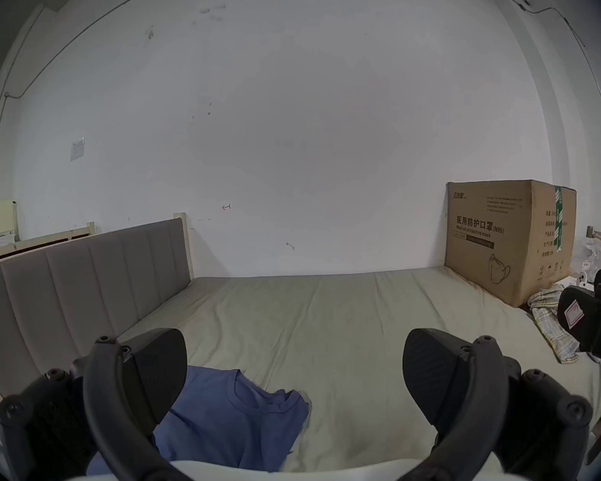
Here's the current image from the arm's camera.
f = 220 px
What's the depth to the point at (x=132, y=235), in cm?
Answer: ~67.7 cm
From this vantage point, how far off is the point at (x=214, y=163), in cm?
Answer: ~106.3 cm
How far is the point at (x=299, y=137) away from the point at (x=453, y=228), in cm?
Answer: ~99.2 cm
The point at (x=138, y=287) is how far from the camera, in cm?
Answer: ~68.0 cm
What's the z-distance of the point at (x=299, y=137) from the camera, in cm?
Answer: ~102.8 cm
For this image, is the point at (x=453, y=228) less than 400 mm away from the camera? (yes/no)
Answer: no
